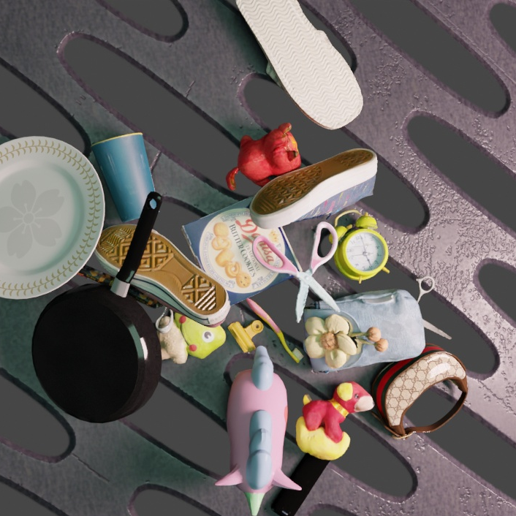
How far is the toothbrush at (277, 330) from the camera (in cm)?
107.3
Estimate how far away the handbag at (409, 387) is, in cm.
109.9
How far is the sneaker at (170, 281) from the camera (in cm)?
100.5
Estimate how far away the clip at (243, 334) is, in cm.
106.1
